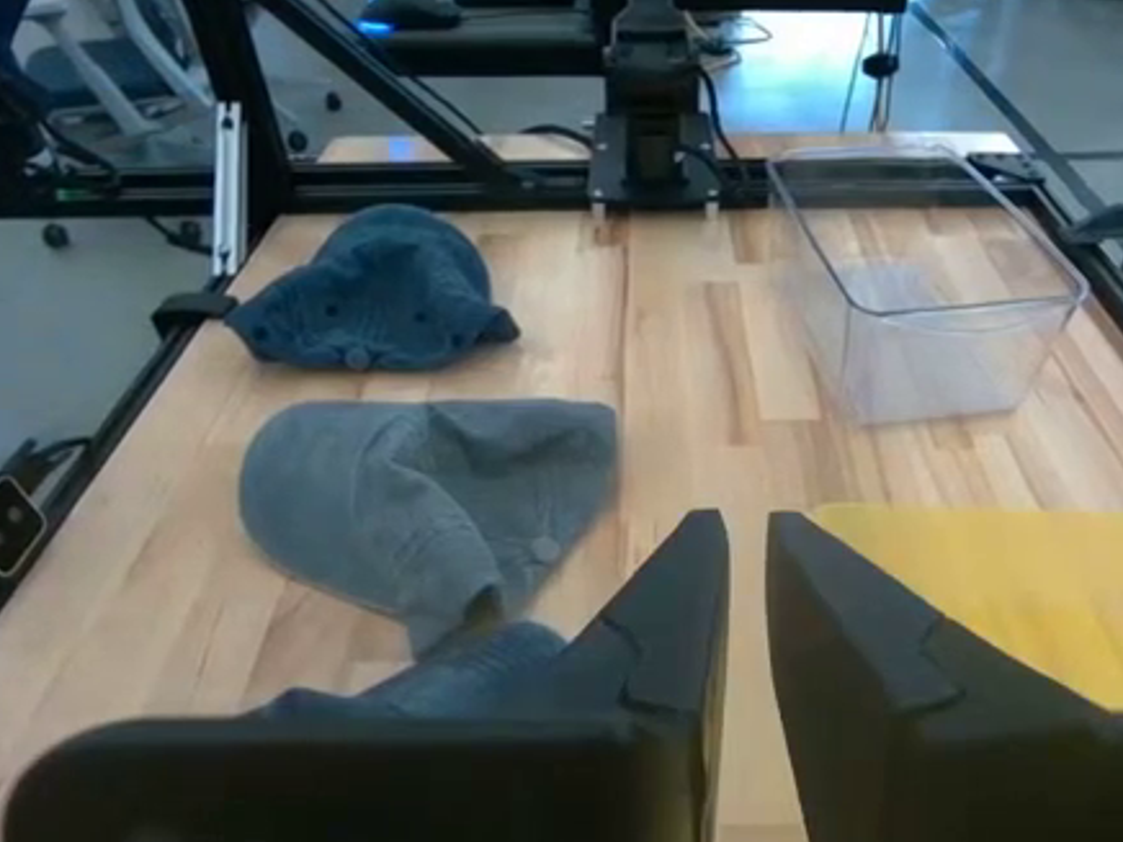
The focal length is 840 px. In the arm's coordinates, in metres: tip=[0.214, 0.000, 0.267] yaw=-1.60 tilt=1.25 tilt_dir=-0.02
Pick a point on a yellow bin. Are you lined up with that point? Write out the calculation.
Yellow bin: at (1039, 608)
Going straight down, the gripper lands: below the picture
Gap right in the picture ≈ 0.179 m
Gap up in the picture ≈ 0.195 m
Picture right, in the arm's axes = (cos(yaw), sin(yaw)) = (cos(-1.60), sin(-1.60)) = (-0.029, -1.000)
Picture up, in the arm's axes = (-sin(yaw), cos(yaw)) = (1.000, -0.029)
Move = gap right * picture right + gap up * picture up = 0.179 * (-0.029, -1.000) + 0.195 * (1.000, -0.029) = (0.190, -0.185) m
Goal = tip + move = (0.214, 0.000) + (0.190, -0.185) = (0.404, -0.185) m
Distance to move = sqrt(0.190^2 + (-0.185)^2) = 0.265 m
Lined up (within 0.02 m)? 0.265 >= 0.02, so no
